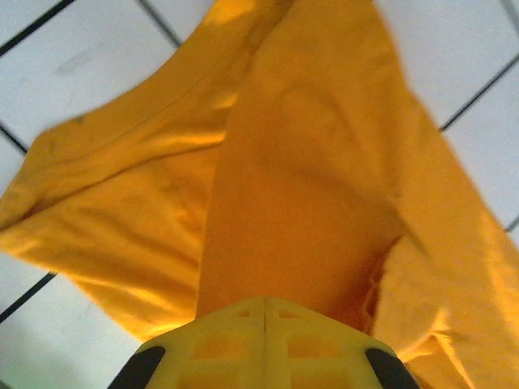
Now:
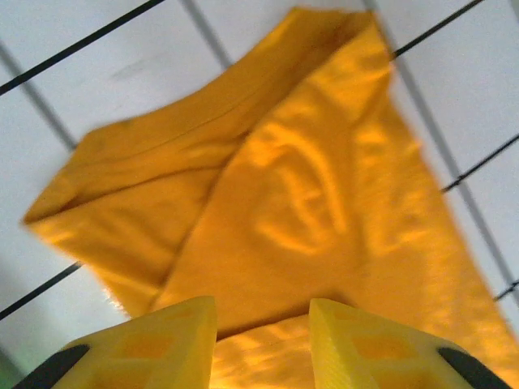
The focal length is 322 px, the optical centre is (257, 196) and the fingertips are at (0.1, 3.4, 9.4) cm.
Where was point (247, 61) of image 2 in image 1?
[198, 37]
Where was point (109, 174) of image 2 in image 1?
[68, 176]
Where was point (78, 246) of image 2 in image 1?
[46, 255]
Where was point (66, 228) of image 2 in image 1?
[28, 237]
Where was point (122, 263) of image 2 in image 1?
[97, 265]
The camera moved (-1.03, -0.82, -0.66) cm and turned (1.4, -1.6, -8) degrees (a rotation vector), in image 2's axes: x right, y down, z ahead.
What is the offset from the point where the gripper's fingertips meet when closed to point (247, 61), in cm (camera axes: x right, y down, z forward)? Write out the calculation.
Same point in image 1: (198, 37)
Lens distortion: small
Corrected for the turn = (198, 37) rotated by (-1.4, 1.6, 8) degrees = (230, 41)
Disparity in y = 41 - 61 = -20 px
Pixels from centre = 41 - 196 = -155 px
Depth = (focal length * move down - pixels from centre * move ahead) / disparity = (322 * (-0.82) - (-155) * (-0.66)) / (-20) = (-264.04 - 102.3) / (-20) = -366.34 / (-20) = 18.3 cm
Right of the camera = (x - centre x) * depth / focal length = (247 - 257) * 18.3 / 322 = -0.6 cm
Down from the camera = (y - centre y) * depth / focal length = (61 - 196) * 18.3 / 322 = -7.7 cm
From the fingertips = (right, down, depth) - fingertips = (-0.6, -7.7, 18.3) - (0.1, 3.4, 9.4) = (-0.7, -11.1, 8.9) cm
Between the fingers? no
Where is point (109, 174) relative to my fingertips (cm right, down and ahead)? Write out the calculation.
Same point in image 1: (68, 176)
Lens distortion: small
Corrected for the turn = (68, 176) rotated by (-1.4, 1.6, 8) degrees = (84, 159)
Disparity in x = 84 - 109 = -25 px
Pixels from centre = 84 - 257 = -173 px
Depth = (focal length * move right - pixels from centre * move ahead) / disparity = (322 * (-1.03) - (-173) * (-0.66)) / (-25) = (-331.66 - 114.18) / (-25) = -445.84 / (-25) = 17.8 cm
Right of the camera = (x - centre x) * depth / focal length = (109 - 257) * 17.8 / 322 = -8.2 cm
Down from the camera = (y - centre y) * depth / focal length = (174 - 196) * 17.8 / 322 = -1.2 cm
From the fingertips = (right, down, depth) - fingertips = (-8.2, -1.2, 17.8) - (0.1, 3.4, 9.4) = (-8.3, -4.6, 8.4) cm
Between the fingers? no
